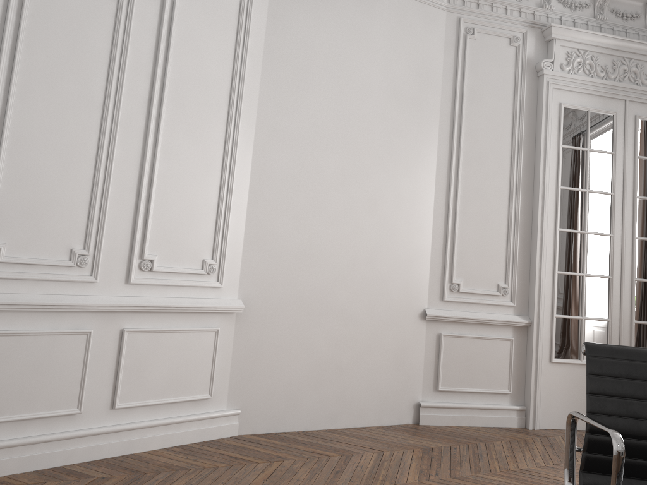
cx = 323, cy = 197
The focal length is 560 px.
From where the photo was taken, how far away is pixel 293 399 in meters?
3.59

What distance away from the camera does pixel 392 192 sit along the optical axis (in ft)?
13.3

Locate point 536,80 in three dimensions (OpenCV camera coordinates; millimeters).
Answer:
(1722, -942, 4509)

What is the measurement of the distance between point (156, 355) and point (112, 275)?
1.70 feet

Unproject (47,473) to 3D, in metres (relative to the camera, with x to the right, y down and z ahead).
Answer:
(-1.29, 1.29, 2.61)

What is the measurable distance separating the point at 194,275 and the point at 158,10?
1522mm

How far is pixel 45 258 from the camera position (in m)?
2.71

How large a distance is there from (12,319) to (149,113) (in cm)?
125

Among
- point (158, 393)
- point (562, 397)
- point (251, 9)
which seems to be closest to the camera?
point (158, 393)

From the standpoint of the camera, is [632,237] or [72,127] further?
[632,237]

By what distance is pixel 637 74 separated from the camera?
4627 millimetres

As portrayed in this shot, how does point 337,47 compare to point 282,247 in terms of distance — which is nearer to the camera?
point 282,247

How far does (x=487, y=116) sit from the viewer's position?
4.38m

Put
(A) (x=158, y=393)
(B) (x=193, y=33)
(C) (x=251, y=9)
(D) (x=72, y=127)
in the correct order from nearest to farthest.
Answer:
(D) (x=72, y=127) < (A) (x=158, y=393) < (B) (x=193, y=33) < (C) (x=251, y=9)

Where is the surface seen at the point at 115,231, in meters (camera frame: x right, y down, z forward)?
(-1.09, 0.18, 2.95)

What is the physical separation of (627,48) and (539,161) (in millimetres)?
1274

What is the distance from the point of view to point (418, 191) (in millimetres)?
4159

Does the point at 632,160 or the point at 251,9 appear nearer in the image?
the point at 251,9

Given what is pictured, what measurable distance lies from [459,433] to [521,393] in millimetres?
674

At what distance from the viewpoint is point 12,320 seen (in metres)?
2.60

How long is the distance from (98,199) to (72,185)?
0.15m

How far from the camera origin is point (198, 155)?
3.30 meters

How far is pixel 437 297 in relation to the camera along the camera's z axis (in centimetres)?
415
